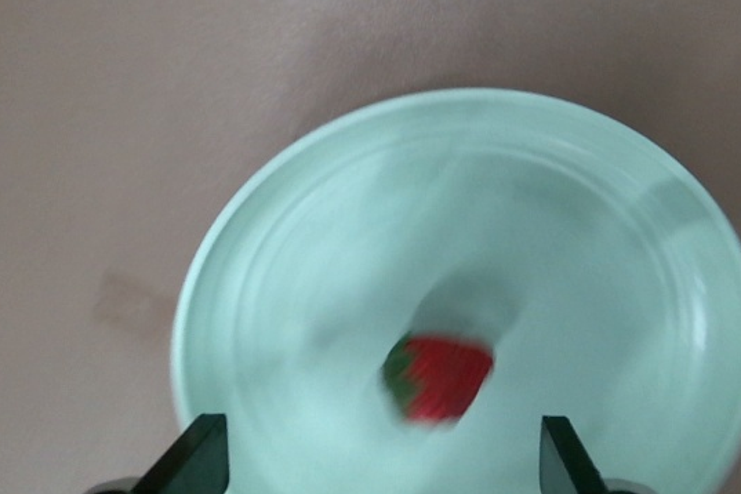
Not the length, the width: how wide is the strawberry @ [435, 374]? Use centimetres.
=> 4 centimetres.
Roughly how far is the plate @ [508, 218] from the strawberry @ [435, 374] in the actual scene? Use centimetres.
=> 6 centimetres.
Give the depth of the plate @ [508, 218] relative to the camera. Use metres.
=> 0.19 metres.
